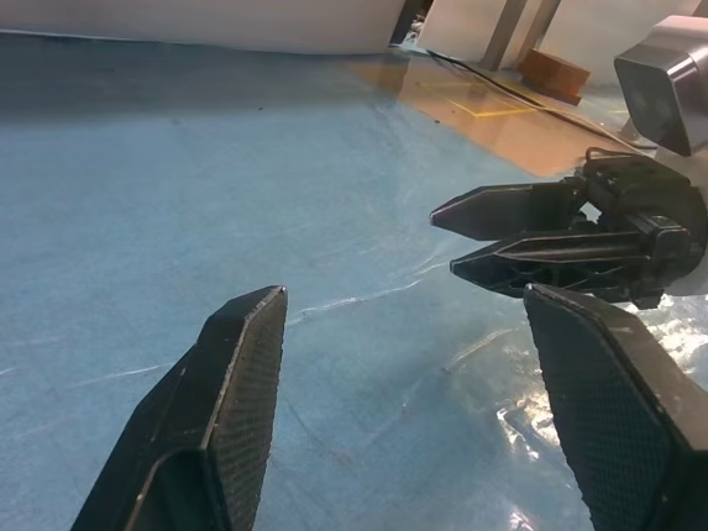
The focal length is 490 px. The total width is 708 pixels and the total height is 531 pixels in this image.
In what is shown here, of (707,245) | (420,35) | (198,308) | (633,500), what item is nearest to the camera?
(633,500)

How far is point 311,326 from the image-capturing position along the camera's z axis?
9.91 inches

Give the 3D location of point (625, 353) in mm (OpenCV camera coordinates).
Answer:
(41, 13, 72)

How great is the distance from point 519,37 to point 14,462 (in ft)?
3.767

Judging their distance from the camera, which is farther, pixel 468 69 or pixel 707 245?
pixel 468 69

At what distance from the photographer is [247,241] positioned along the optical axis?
301 mm

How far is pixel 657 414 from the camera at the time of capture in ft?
0.209

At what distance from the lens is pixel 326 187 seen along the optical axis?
39.2 centimetres

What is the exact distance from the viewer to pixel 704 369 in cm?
31.4

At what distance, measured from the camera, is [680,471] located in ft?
0.198

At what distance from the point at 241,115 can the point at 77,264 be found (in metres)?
0.273

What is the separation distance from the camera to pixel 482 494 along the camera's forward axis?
0.643 ft

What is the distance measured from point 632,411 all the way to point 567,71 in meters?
1.100

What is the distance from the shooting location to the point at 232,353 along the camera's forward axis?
0.245 feet

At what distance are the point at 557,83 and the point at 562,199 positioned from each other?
92.3cm

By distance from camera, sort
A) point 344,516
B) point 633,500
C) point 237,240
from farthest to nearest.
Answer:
point 237,240, point 344,516, point 633,500

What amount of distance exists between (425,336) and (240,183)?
0.184 metres

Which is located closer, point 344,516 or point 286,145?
point 344,516

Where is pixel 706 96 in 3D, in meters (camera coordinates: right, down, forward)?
(0.133, -0.064, 0.180)

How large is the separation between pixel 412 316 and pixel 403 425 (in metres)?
0.079

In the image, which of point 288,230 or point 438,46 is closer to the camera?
point 288,230

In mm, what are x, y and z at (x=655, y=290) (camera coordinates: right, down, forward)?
(126, 11, 202)

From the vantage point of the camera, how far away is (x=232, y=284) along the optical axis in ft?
0.865
